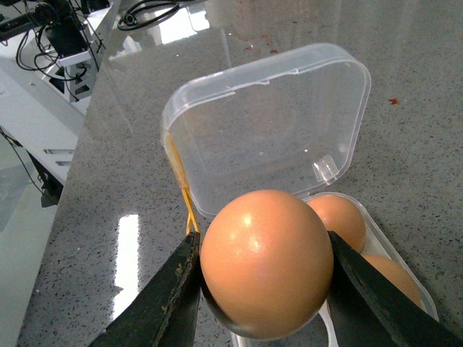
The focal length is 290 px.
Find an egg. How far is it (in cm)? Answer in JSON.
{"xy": [265, 256], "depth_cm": 7.6}
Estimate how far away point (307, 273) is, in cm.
7.6
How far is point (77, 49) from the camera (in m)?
0.918
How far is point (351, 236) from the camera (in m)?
0.158
